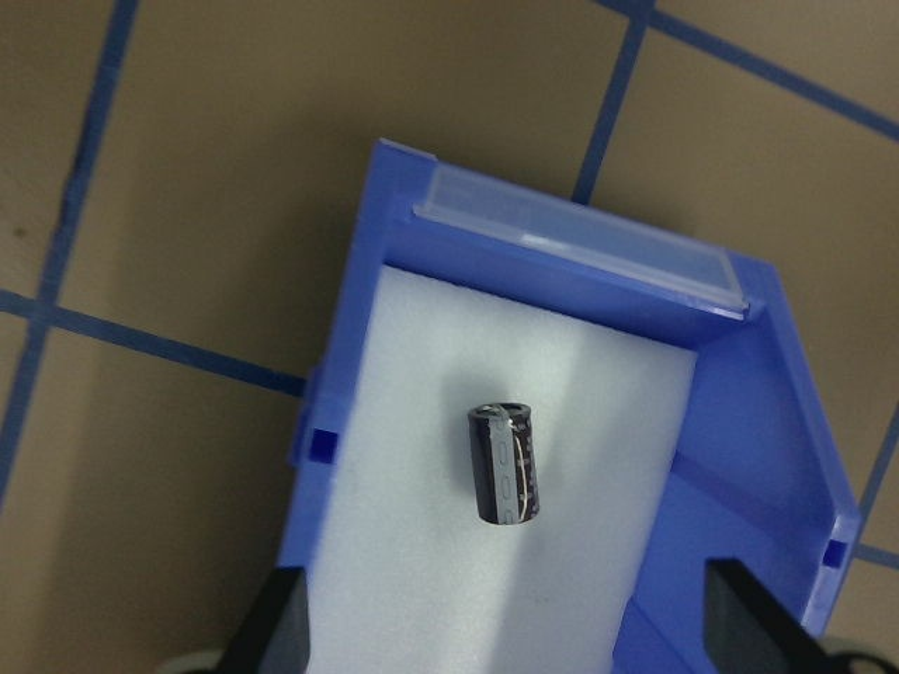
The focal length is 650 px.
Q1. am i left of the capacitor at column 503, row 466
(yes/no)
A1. Yes

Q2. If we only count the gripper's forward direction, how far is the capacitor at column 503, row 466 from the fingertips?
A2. 5.5 in forward.

